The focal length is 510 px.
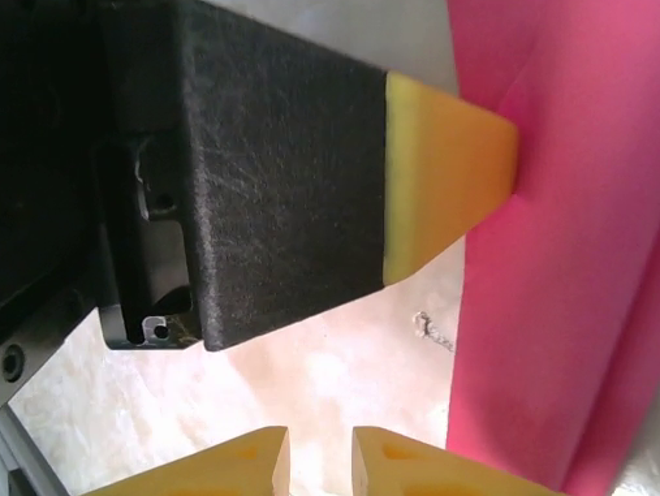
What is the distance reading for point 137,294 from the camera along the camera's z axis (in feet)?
0.270

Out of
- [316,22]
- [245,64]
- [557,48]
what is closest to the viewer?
[245,64]

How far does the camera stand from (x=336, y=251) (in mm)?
73

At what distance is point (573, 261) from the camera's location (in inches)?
4.06

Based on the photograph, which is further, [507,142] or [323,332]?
[323,332]

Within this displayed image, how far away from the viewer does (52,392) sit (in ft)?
1.204

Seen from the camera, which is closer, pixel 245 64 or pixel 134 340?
pixel 245 64

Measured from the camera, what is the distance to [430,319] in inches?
5.07

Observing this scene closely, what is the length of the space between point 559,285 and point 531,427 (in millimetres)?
32

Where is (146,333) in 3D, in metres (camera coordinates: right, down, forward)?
(-0.031, 0.014, 0.084)

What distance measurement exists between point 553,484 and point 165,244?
0.307ft

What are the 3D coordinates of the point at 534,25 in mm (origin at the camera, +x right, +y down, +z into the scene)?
(42, -46, 107)

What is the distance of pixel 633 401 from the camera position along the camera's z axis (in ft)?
0.316

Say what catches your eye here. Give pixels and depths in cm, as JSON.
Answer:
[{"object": "sheet", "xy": [592, 199], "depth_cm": 10.0}]

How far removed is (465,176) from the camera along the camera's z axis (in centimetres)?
8.6

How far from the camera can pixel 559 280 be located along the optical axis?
105 mm

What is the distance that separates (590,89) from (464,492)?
0.254 ft

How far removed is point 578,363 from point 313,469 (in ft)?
0.312
